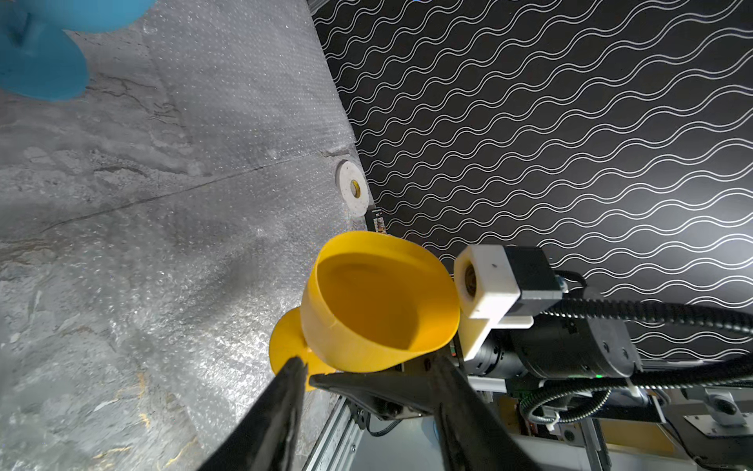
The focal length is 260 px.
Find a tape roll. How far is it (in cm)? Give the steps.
Location: (349, 177)
Edge pixels: (341, 161), (365, 213)
Size in the image = sqrt((365 - 341)^2 + (213 - 161)^2) = 57 px
Physical size: about 12.6 cm
Depth = focal length * physical size / size in the image = 260 * 12.6 / 57 = 57.5 cm
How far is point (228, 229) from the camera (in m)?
0.337
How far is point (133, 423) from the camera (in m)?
0.229
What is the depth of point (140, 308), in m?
0.247
